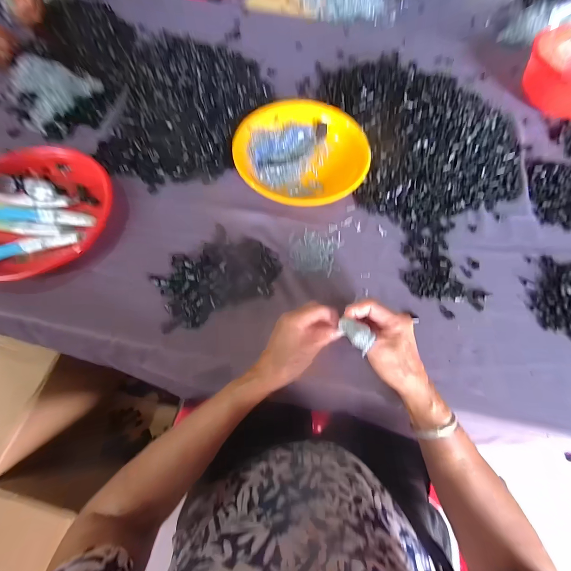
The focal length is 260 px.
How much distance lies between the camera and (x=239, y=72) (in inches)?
21.66

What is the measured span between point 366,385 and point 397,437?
0.468ft

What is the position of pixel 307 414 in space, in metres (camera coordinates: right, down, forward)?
(0.044, 0.254, 0.505)

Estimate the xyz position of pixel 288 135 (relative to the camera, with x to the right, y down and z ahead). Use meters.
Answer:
(0.007, -0.296, 0.506)

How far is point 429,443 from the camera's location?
309 mm

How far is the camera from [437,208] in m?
0.467

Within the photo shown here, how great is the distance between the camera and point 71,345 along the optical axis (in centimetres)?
40.2

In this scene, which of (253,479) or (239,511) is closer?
(239,511)

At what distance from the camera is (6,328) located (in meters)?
0.408

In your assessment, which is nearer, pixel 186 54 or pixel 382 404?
pixel 382 404

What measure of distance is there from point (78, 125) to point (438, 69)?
2.724ft

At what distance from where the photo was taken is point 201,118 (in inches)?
19.73

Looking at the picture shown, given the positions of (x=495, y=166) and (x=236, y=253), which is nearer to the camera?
(x=236, y=253)

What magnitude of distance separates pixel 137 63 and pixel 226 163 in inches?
13.83

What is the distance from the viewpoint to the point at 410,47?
2.220 ft

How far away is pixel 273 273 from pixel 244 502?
30.0 centimetres

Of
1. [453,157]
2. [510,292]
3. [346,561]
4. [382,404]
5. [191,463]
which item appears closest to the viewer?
[346,561]

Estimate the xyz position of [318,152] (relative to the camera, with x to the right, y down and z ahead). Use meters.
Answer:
(0.064, -0.261, 0.506)

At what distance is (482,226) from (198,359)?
0.538 metres

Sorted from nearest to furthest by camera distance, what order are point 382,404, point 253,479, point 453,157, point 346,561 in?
point 346,561
point 253,479
point 382,404
point 453,157

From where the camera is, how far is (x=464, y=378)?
371mm

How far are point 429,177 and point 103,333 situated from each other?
59.8 cm

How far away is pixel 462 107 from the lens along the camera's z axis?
0.474 metres
